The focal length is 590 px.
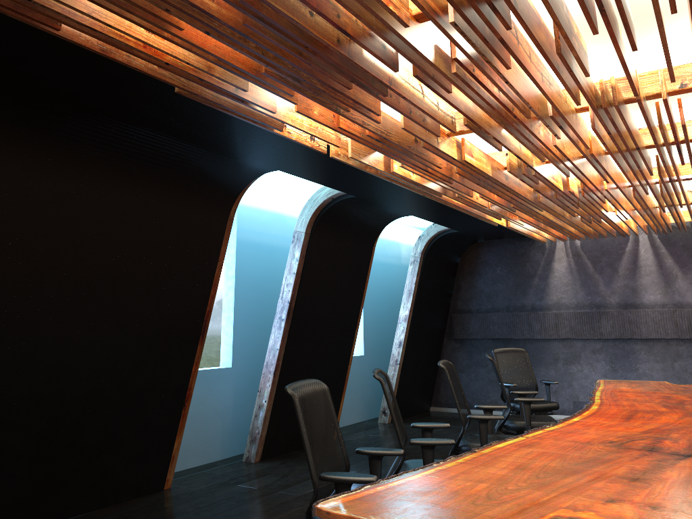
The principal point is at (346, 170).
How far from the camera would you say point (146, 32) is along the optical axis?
2983mm

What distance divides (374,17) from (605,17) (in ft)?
3.52

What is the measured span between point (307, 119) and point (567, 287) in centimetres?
748

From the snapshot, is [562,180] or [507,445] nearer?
[507,445]

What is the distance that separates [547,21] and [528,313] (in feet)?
24.4

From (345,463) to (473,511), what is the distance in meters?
1.33

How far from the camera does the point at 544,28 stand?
126 inches

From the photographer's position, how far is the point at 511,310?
10.6 metres

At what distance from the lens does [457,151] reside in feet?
17.0

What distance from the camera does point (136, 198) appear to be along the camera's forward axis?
16.9ft

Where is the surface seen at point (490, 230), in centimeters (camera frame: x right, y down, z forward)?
(240, 99, 980)

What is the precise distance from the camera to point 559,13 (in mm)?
2834

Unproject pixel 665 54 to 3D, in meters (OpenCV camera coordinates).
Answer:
(1.70, -0.62, 3.15)

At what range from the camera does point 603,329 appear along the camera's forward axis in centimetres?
972

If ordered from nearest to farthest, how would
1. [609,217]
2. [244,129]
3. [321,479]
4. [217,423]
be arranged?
[321,479] < [244,129] < [217,423] < [609,217]

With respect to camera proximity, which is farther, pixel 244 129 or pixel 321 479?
pixel 244 129

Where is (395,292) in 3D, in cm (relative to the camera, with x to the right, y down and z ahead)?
(97, 238, 1154)

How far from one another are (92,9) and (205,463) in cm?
592

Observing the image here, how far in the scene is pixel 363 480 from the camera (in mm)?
2897

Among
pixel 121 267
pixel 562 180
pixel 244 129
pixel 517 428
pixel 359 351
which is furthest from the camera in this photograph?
pixel 359 351

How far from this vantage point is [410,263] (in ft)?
32.9

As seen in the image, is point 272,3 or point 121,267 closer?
point 272,3

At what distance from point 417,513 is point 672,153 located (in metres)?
4.05
